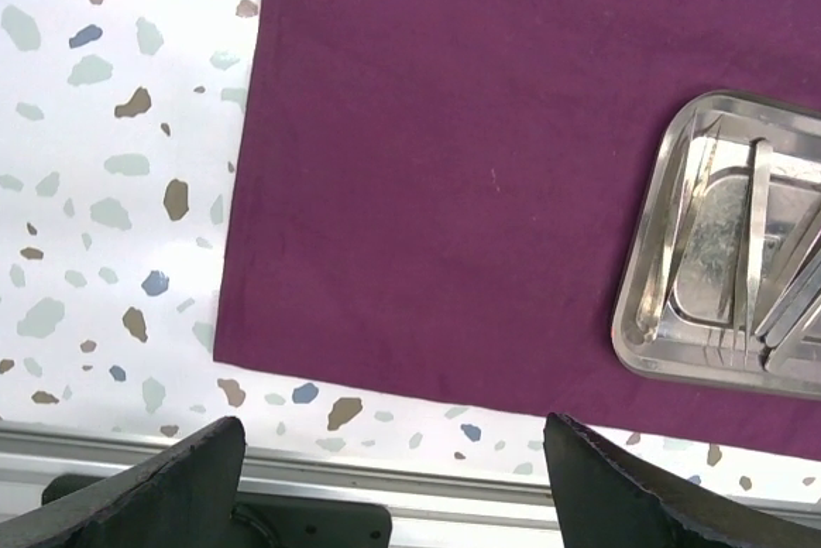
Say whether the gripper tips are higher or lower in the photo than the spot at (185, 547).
higher
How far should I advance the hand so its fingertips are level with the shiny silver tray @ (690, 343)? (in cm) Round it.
14
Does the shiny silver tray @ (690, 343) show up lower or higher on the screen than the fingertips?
higher
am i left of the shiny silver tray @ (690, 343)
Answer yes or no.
yes
